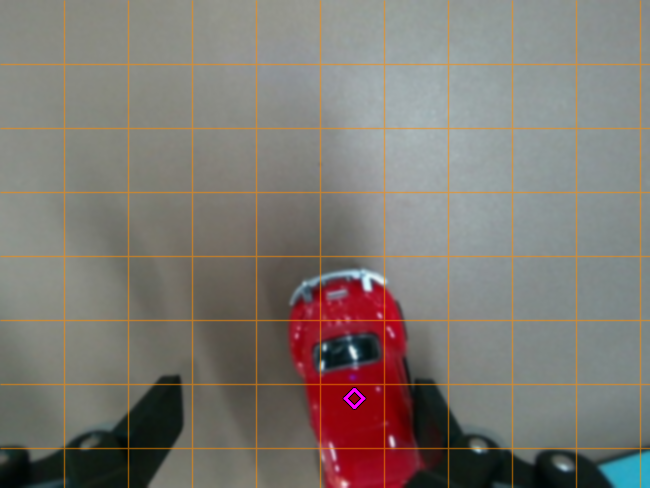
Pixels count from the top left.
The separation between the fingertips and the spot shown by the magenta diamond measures 4 cm.
